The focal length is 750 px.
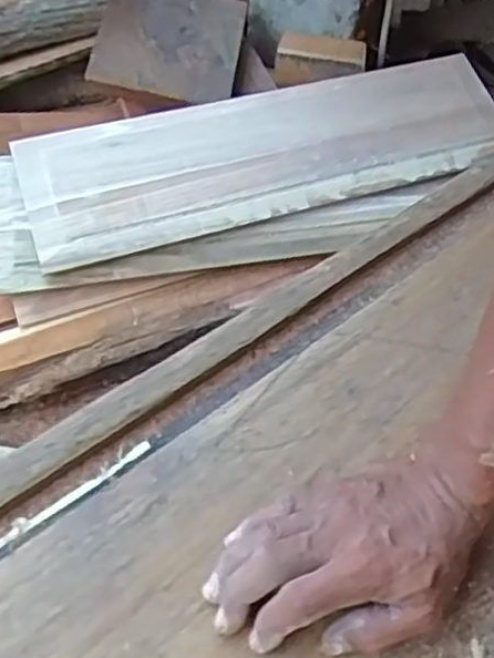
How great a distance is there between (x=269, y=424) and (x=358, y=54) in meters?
0.632

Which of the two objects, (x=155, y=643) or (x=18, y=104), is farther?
(x=18, y=104)

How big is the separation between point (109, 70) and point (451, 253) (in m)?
0.509

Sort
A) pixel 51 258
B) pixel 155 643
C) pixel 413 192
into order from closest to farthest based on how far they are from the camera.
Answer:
pixel 155 643
pixel 51 258
pixel 413 192

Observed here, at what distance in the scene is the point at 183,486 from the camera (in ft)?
1.666

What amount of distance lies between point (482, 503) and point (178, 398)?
221mm

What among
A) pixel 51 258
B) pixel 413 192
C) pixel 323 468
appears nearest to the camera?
pixel 323 468

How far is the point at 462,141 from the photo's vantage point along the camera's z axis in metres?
0.908

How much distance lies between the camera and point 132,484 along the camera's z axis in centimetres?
50.5

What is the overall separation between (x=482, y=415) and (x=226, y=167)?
499 millimetres

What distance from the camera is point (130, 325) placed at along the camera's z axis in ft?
2.648

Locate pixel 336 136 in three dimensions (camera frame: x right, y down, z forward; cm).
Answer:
(10.8, -23.2, 88.6)

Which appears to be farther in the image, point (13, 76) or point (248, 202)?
point (13, 76)

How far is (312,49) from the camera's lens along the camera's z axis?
0.963 metres

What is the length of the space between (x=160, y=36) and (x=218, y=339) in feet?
1.762

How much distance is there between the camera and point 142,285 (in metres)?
0.823

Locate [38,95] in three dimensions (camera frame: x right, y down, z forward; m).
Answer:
(-0.276, -0.309, 0.977)

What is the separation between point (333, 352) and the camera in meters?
0.574

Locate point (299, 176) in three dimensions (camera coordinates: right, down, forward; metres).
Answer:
(0.061, -0.177, 0.858)

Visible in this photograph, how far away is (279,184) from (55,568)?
0.511 meters

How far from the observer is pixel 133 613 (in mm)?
465

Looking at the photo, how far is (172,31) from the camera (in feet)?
3.090
